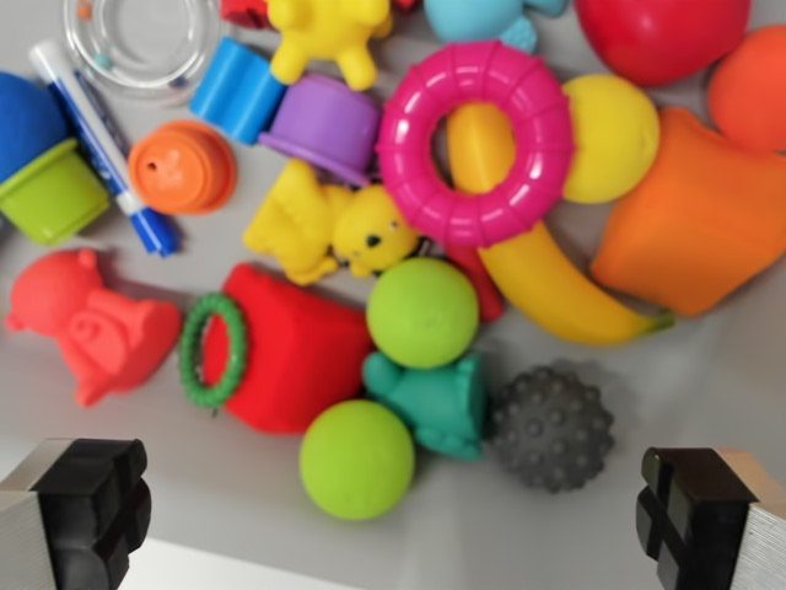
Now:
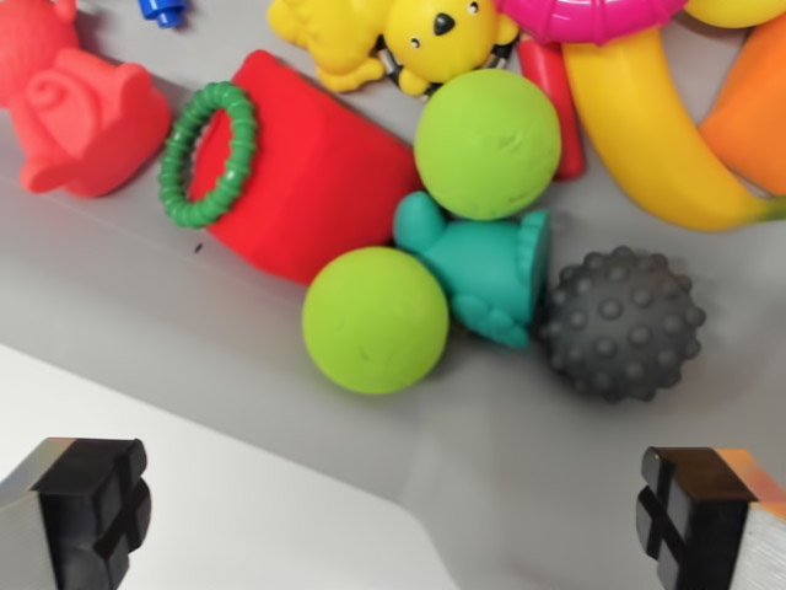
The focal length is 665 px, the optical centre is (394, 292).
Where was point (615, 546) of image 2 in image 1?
out of view
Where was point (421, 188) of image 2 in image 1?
[378, 350]
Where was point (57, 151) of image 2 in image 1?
[100, 373]
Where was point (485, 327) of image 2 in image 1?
[444, 449]
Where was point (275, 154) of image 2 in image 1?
[263, 349]
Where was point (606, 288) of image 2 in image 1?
[529, 410]
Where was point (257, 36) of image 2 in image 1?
[237, 250]
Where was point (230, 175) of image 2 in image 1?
[231, 367]
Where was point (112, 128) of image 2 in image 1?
[138, 348]
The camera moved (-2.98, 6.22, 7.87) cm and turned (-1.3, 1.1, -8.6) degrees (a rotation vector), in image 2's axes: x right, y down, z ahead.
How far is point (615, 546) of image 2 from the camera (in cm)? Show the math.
In image 1: out of view, so can't triangulate
Depth by eye ~ 24.4 cm
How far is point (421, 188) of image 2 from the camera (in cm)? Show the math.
In image 1: (378, 350)
Lens distortion: small
Without the rotation = (378, 350) rotated by (1.3, -1.1, 8.6) degrees = (358, 331)
Shift in y = 331 - 188 = 143 px
Pixels from centre = 331 - 292 = 39 px
Depth = (focal length * move down - pixels from centre * move ahead) / shift = (665 * 6.22 - 39 * 7.87) / 143 = (4136.3 - 306.93) / 143 = 3829.37 / 143 = 26.8 cm
